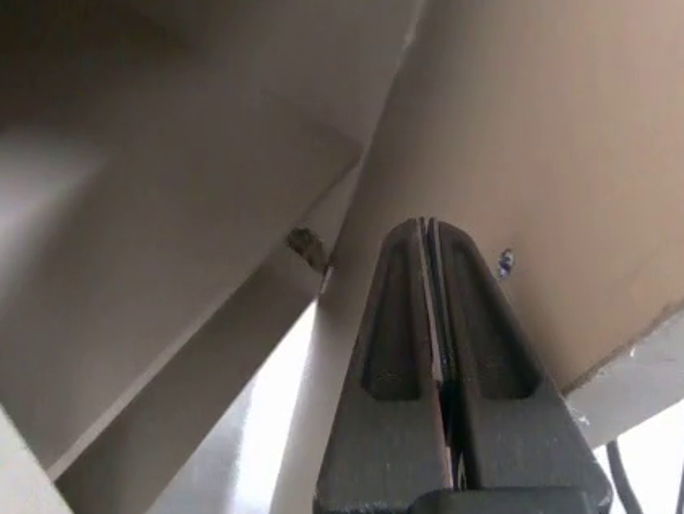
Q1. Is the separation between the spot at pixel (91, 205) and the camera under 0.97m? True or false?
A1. true

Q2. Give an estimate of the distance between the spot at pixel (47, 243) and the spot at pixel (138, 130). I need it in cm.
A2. 13

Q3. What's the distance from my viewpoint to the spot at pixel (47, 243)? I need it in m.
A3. 0.40

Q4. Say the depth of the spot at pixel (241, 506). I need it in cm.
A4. 71

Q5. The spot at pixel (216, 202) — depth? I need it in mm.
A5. 457

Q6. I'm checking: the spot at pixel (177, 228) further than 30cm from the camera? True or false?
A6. true

